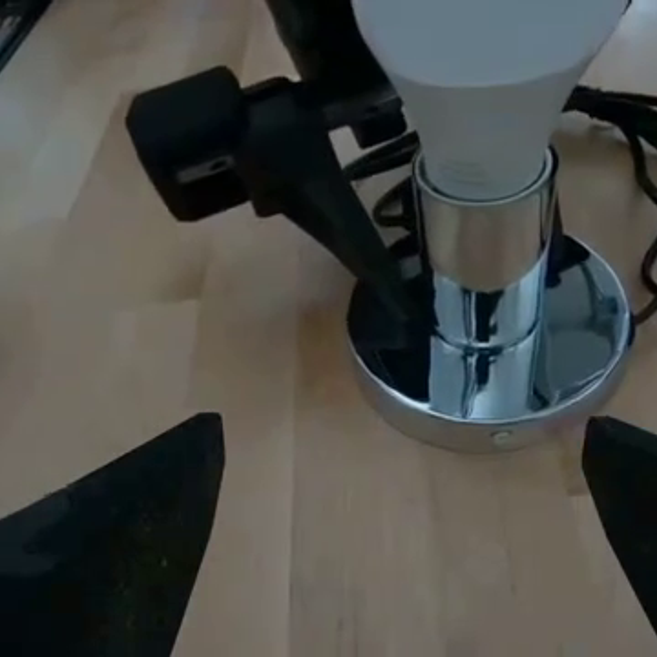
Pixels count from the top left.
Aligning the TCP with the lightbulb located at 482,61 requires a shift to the right.
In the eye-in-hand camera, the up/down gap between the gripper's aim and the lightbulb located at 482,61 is 6.4 cm up.
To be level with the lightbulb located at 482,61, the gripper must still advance 2.9 cm.
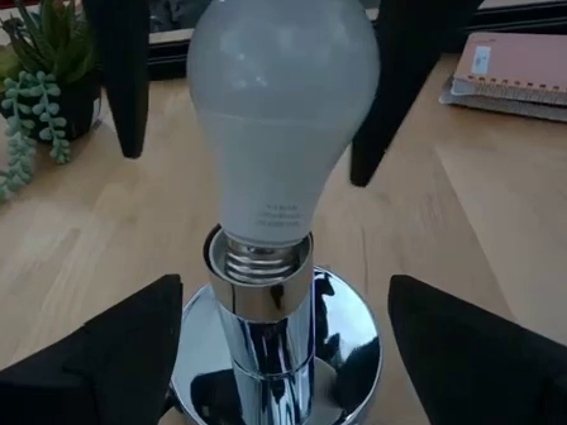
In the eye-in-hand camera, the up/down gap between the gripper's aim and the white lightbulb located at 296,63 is 5.7 cm up.
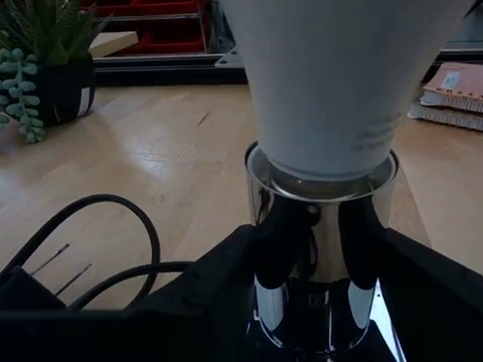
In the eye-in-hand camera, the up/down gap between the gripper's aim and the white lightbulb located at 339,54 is 5.7 cm up.
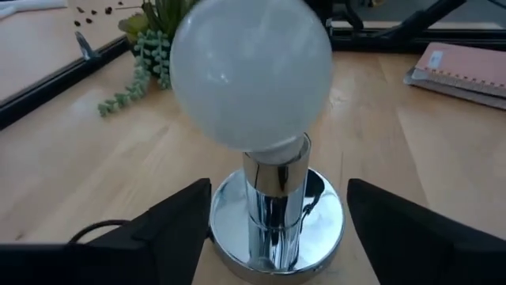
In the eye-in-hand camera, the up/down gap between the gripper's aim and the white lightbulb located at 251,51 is 5.6 cm up.
